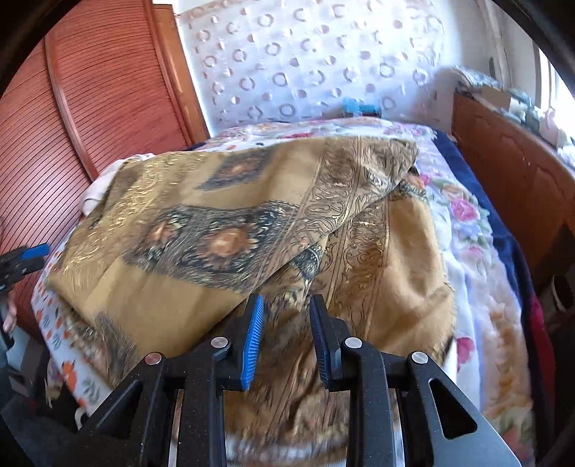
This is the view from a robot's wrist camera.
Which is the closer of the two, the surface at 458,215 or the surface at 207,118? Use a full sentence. Of the surface at 458,215 and the surface at 207,118, the lower depth value goes to the surface at 458,215.
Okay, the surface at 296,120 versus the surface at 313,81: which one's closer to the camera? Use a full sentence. The nearer to the camera, of the surface at 296,120 and the surface at 313,81, is the surface at 313,81.
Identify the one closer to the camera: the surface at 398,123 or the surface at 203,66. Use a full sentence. Looking at the surface at 398,123 and the surface at 203,66, the camera sits closer to the surface at 398,123.
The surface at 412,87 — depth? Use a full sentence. The estimated depth of the surface at 412,87 from the camera is 1.36 m.
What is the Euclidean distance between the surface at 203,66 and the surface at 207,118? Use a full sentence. The surface at 203,66 and the surface at 207,118 are 0.60 m apart.
